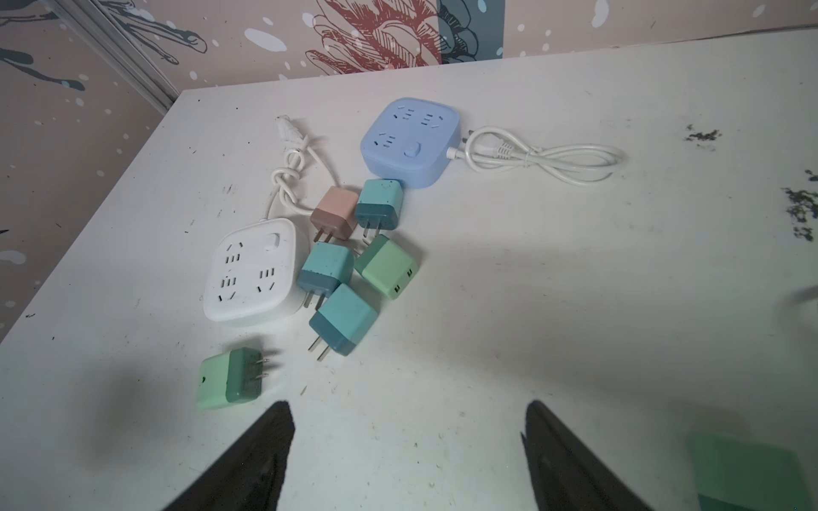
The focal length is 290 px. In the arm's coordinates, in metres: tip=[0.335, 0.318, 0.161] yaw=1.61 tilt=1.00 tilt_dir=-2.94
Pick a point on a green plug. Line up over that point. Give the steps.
Green plug: pixel (231, 375)
Where the gripper would land: (454, 419)
Offset right in the picture ~ -0.183 m
Offset up in the picture ~ 0.032 m
Picture right, in the arm's axes = (cos(yaw), sin(yaw)) = (cos(1.61), sin(1.61)) = (-0.039, 0.999)
Picture up, in the arm's axes = (-sin(yaw), cos(yaw)) = (-0.999, -0.039)
Move = offset right * picture right + offset up * picture up = -0.183 * (-0.039, 0.999) + 0.032 * (-0.999, -0.039) = (-0.025, -0.184) m
Goal = tip + move = (0.335, 0.318) + (-0.025, -0.184) = (0.310, 0.134) m
Length of the move = sqrt((-0.025)**2 + (-0.184)**2) = 0.186 m
Lined up already (within 0.02 m)? 0.186 >= 0.02, so no
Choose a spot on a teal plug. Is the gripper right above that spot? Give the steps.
Teal plug: pixel (342, 322)
Where the gripper would land: (454, 419)
Offset right in the picture ~ -0.085 m
Offset up in the picture ~ 0.068 m
Picture right, in the arm's axes = (cos(yaw), sin(yaw)) = (cos(1.61), sin(1.61)) = (-0.039, 0.999)
Picture up, in the arm's axes = (-sin(yaw), cos(yaw)) = (-0.999, -0.039)
Move = offset right * picture right + offset up * picture up = -0.085 * (-0.039, 0.999) + 0.068 * (-0.999, -0.039) = (-0.065, -0.088) m
Goal = tip + move = (0.335, 0.318) + (-0.065, -0.088) = (0.270, 0.230) m
Length of the move = sqrt((-0.065)**2 + (-0.088)**2) = 0.109 m
Lined up (within 0.02 m)? 0.109 >= 0.02, so no
